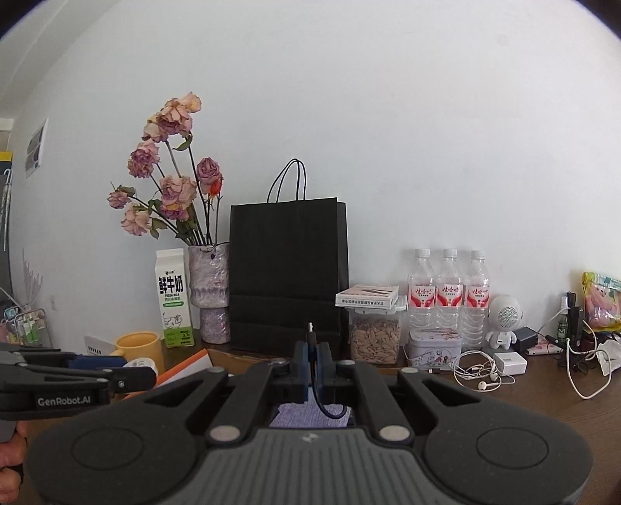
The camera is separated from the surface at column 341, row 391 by 9.0 centimetres.
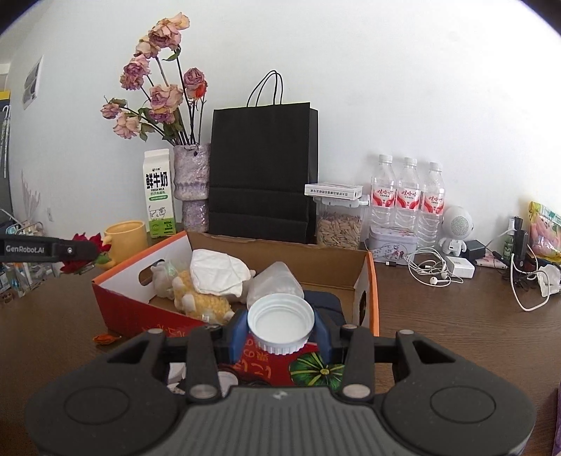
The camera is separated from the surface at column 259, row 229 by 61.0 centimetres.
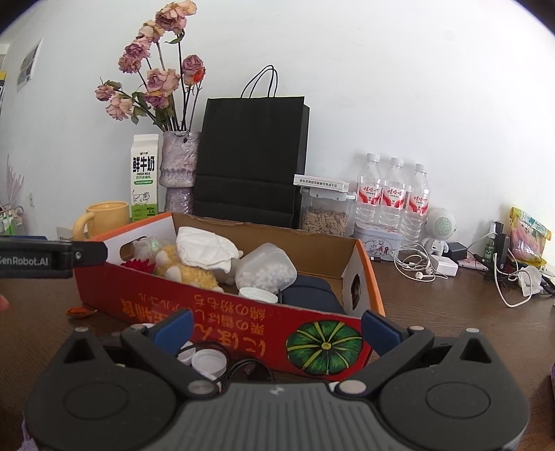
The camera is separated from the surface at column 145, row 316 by 22.0 centimetres.
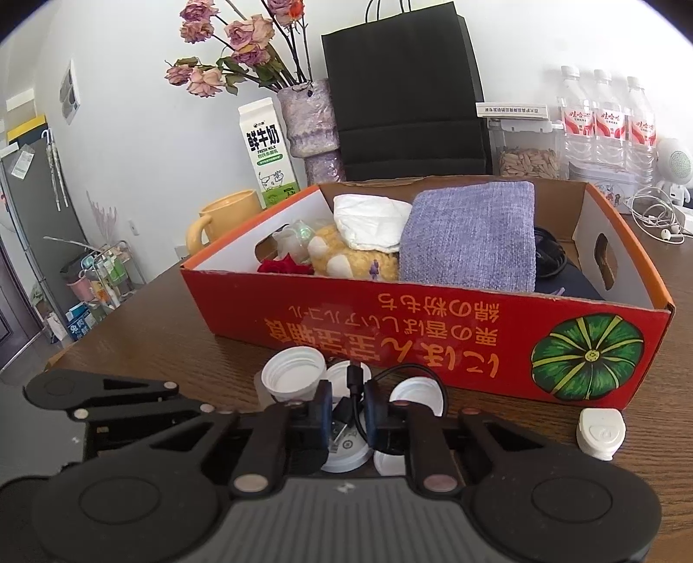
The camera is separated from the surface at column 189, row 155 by 87.2 centimetres.
